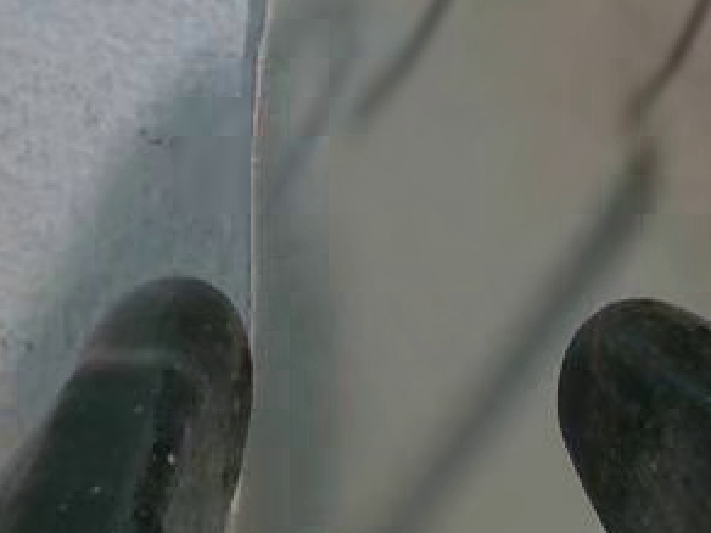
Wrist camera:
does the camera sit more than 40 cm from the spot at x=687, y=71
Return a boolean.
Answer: false
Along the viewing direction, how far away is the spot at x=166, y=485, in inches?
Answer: 3 in
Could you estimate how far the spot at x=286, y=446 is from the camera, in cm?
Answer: 21 cm
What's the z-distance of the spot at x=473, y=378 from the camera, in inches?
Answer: 9 in
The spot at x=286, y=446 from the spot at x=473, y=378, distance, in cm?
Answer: 4 cm
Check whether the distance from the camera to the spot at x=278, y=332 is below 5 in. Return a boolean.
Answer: false
